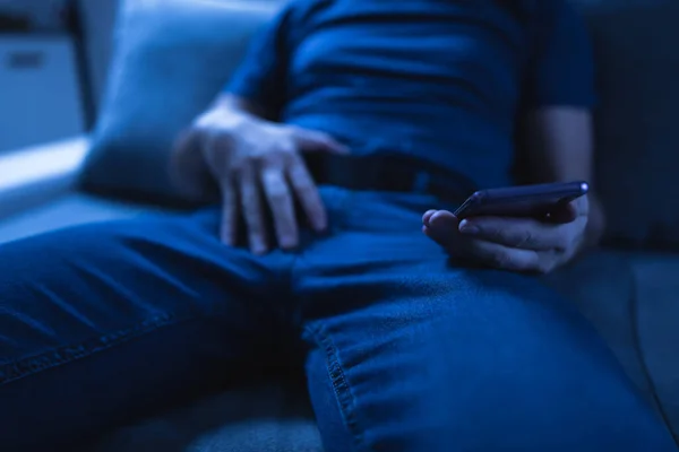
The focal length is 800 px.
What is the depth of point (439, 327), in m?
0.715
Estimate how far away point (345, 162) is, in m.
0.983
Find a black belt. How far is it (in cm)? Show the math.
Position in the image: (389, 174)
Edge pixels: (308, 165), (475, 188)
Span in pixels = √((475 − 308)² + (188 − 165)²) = 169 px
Physical span ≈ 20.5 cm
Depth = focal length × physical span / span in pixels = 800 × 20.5 / 169 = 97.0 cm
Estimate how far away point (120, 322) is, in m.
0.775
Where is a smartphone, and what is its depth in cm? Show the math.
Position in the image: (522, 200)
Edge pixels: (455, 210), (589, 189)
Span in pixels = √((589 − 455)² + (210 − 189)²) = 136 px
Physical span ≈ 12.1 cm
Depth = focal length × physical span / span in pixels = 800 × 12.1 / 136 = 71.2 cm
